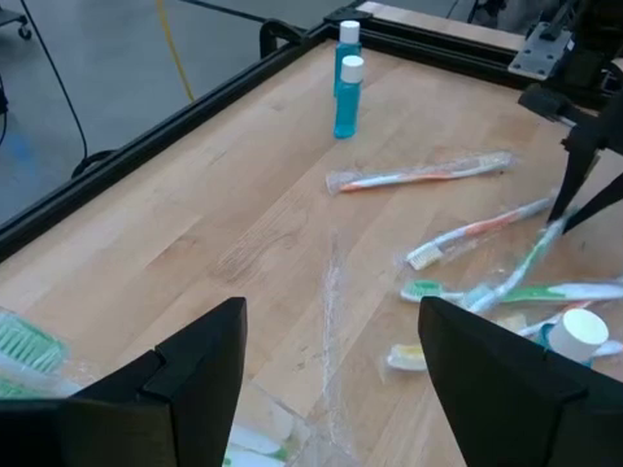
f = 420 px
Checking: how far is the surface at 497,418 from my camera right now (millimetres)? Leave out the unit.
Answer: 73
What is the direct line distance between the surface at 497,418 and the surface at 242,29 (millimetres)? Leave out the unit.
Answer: 3217
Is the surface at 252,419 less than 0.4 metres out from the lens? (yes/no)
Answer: yes
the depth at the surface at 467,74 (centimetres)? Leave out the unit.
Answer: 61.3
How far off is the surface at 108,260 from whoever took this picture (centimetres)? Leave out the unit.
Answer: 37.5
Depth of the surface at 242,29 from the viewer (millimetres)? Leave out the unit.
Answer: 2898
